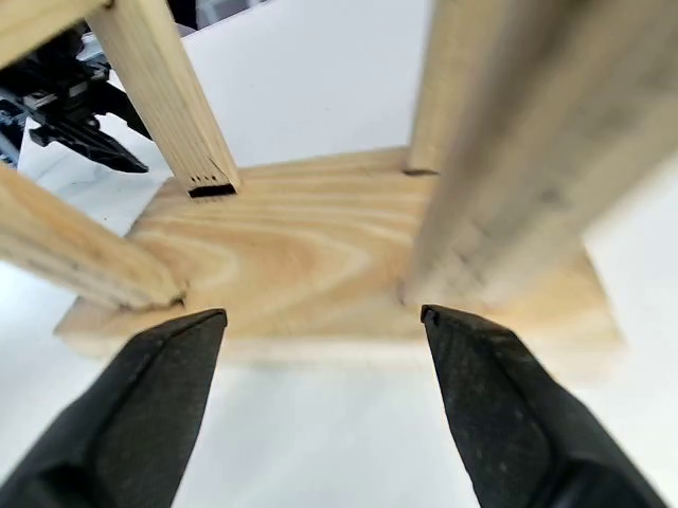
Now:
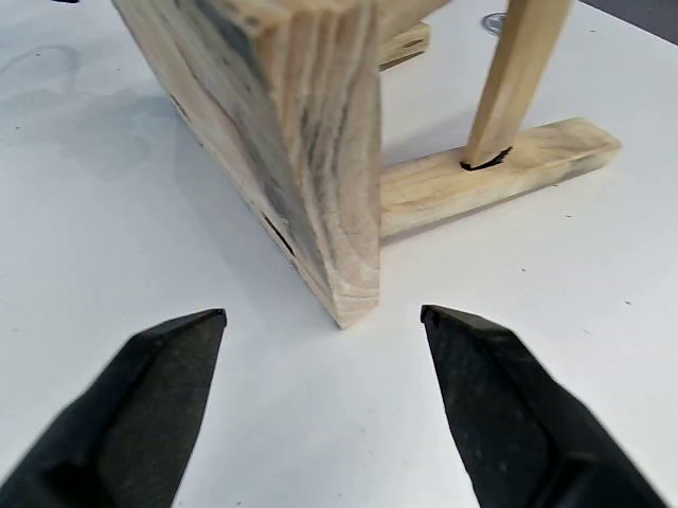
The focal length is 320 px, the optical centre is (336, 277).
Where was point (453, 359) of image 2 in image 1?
on the gripper
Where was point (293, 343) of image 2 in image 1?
hidden
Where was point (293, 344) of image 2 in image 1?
hidden
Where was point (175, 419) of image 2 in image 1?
on the gripper
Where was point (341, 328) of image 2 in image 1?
hidden
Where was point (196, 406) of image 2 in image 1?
on the gripper
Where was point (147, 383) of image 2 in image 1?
on the gripper
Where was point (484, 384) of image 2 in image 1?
on the gripper
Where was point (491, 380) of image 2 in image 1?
on the gripper
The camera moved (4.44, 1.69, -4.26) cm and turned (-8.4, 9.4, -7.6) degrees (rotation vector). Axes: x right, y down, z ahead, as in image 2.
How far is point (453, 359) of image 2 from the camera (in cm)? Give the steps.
Match in image 1: it moves with the camera, so can't triangulate
Depth ≈ 8.2 cm
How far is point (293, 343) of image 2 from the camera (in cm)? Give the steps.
Match in image 1: hidden, so can't triangulate
Depth ≈ 16.5 cm
